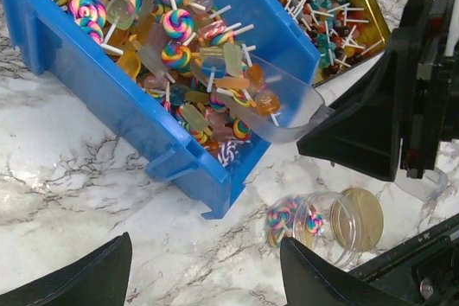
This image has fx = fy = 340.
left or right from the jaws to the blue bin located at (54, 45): left
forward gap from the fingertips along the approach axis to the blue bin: 0.154 metres
